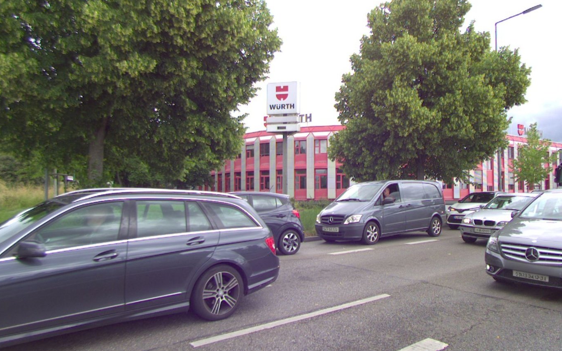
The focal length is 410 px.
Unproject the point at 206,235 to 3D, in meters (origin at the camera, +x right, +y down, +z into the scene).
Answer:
(-0.84, 0.65, 4.66)

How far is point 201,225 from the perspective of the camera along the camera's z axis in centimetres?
464

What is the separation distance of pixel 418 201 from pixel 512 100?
32.9ft

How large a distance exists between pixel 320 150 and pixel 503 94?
73.7ft

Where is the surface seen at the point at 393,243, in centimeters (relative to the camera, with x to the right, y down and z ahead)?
(302, 176, 1075)

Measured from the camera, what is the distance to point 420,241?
437 inches

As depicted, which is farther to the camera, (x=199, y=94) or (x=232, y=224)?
(x=199, y=94)

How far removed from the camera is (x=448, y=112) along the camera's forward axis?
55.5ft

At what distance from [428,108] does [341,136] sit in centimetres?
409

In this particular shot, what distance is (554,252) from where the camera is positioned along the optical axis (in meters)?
5.36

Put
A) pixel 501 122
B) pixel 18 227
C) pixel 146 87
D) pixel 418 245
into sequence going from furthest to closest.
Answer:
pixel 501 122, pixel 418 245, pixel 146 87, pixel 18 227

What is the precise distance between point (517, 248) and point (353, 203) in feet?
19.9

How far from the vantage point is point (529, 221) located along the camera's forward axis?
622 centimetres

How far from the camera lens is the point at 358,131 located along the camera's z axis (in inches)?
751

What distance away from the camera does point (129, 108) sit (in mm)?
11504

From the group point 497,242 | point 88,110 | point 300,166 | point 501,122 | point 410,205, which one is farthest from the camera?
point 300,166

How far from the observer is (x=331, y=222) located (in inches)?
457

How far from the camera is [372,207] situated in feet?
37.6

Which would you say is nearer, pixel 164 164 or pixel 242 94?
pixel 242 94

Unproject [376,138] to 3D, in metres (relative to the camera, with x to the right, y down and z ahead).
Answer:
(4.46, -1.64, 18.93)

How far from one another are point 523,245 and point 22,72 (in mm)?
10413

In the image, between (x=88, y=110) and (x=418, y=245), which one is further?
(x=88, y=110)

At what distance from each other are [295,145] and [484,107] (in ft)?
86.1
